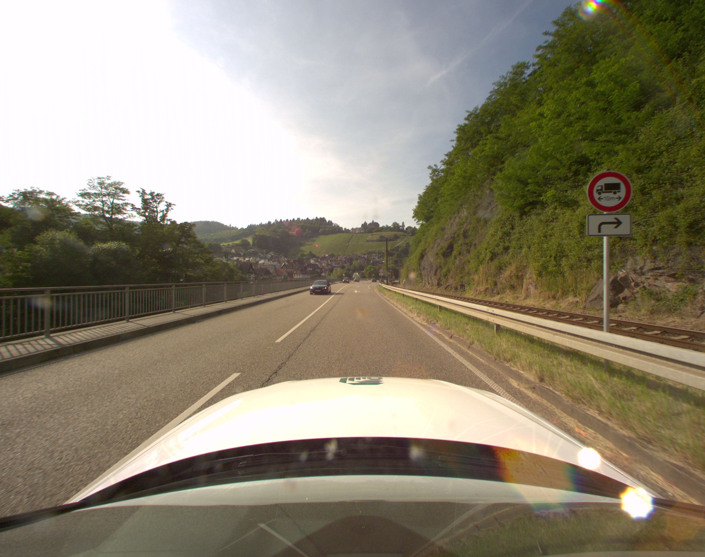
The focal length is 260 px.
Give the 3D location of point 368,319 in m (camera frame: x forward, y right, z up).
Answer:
(9.96, 0.40, -1.59)

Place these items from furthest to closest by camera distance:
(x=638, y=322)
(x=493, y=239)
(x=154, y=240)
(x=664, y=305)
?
(x=154, y=240), (x=493, y=239), (x=664, y=305), (x=638, y=322)

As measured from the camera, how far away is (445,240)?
3398 centimetres

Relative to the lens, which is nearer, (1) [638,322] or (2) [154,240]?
(1) [638,322]

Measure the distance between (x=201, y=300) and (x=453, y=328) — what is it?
481 inches

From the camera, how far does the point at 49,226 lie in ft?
112

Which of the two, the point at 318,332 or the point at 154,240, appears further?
the point at 154,240

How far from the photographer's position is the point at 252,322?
9.76 m

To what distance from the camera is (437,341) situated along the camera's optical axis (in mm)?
6227

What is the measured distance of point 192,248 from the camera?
62285 mm

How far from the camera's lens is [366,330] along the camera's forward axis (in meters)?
7.70

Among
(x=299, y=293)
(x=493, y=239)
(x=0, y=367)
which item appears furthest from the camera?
(x=299, y=293)

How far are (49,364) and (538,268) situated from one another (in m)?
20.2

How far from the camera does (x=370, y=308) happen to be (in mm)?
13275

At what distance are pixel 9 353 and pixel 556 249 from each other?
834 inches

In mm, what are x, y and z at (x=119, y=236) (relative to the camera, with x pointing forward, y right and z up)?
(41498, -37364, 6257)

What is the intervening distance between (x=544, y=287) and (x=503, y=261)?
5.32 m

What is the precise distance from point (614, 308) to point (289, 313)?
1453 cm

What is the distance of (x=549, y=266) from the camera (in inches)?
619

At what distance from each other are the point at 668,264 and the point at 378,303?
12294 mm

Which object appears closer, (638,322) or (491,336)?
(491,336)

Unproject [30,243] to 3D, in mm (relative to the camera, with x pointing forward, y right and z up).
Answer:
(33126, -41103, 4196)

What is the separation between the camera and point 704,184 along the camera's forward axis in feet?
30.4
